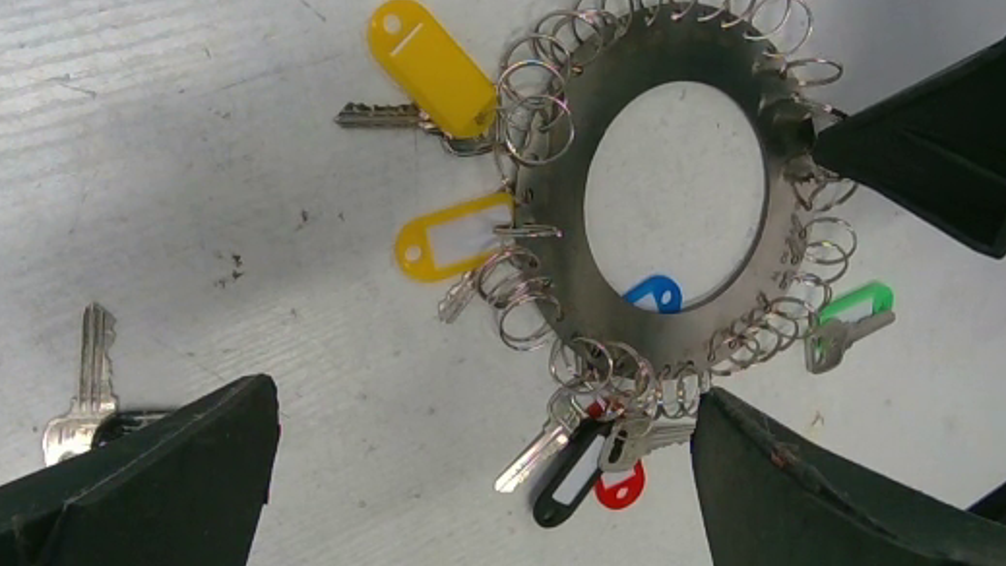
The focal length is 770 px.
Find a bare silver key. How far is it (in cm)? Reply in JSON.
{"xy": [565, 419], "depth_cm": 29.0}
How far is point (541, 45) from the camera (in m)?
0.254
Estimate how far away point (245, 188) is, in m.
0.225
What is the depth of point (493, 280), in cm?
26.4
